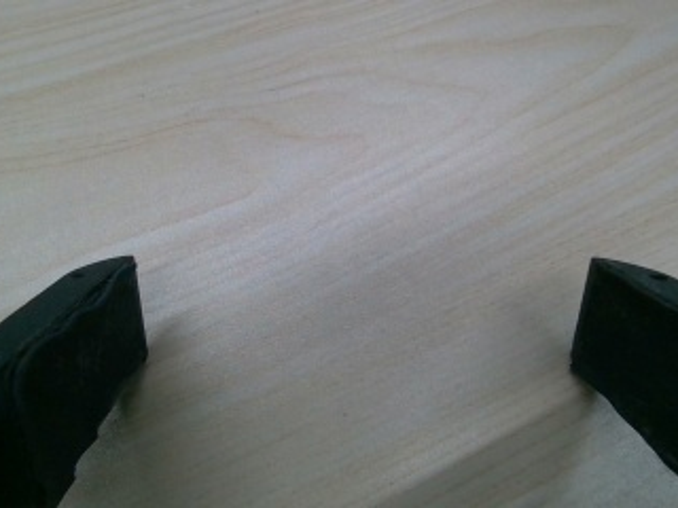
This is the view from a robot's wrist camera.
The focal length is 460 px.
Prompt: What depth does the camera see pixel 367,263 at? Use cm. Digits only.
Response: 11.1

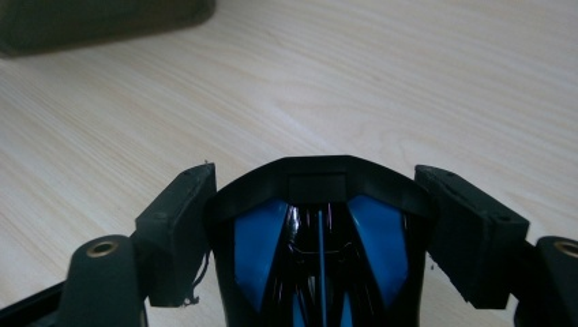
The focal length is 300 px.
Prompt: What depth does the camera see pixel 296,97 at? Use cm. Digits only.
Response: 21.7

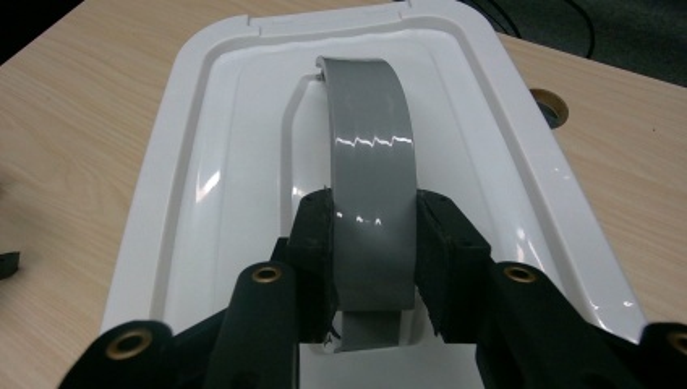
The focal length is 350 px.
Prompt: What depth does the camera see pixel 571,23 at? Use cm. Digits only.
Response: 124.7

